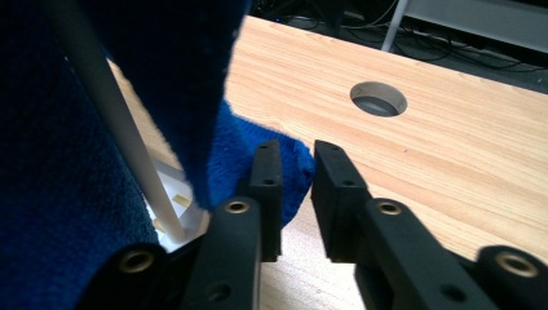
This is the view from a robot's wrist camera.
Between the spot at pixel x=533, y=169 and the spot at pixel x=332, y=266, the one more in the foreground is the spot at pixel x=332, y=266.
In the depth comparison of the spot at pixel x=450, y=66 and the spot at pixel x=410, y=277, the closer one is the spot at pixel x=410, y=277.
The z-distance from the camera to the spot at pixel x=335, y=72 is 27.4 cm.
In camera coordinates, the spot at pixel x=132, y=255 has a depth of 5.7 cm.
